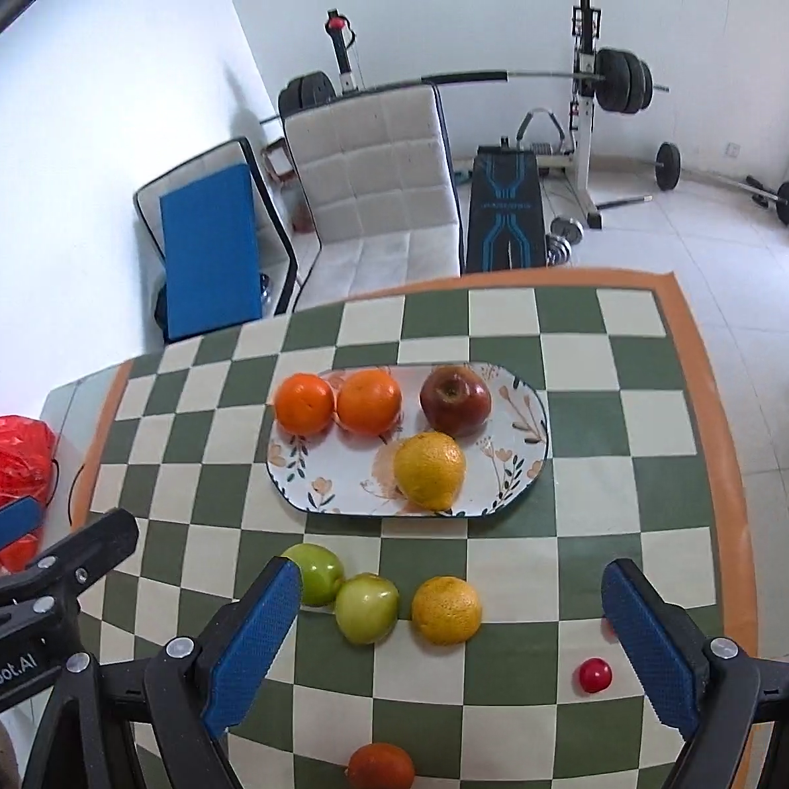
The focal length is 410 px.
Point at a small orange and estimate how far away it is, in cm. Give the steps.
Position in the image: (304, 402)
Opposite edges: (303, 373), (303, 435)
Span in the image = 435 − 373 = 62 px
Physical span ≈ 6.2 cm
Distance from the camera = focal length × physical span / span in the image = 410 × 6.2 / 62 = 41.0 cm
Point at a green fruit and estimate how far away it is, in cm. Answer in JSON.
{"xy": [322, 568], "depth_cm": 32.8}
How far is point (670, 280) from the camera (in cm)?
46.6
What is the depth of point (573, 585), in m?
0.339
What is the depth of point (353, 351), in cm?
47.4
